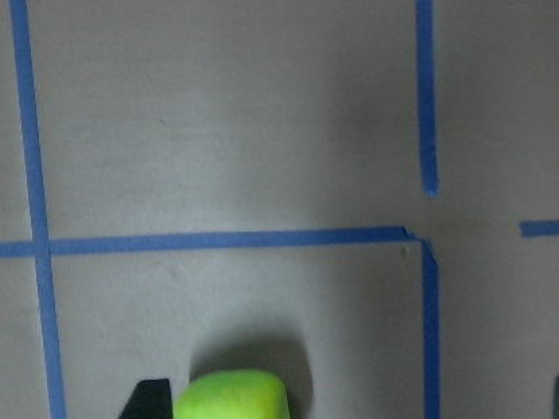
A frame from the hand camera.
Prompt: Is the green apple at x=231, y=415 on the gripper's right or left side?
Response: From what I can see, left.

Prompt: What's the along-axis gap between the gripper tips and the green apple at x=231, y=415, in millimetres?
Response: Around 168 mm forward.

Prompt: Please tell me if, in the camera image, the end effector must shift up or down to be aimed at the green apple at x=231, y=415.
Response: Down, toward the green apple at x=231, y=415.

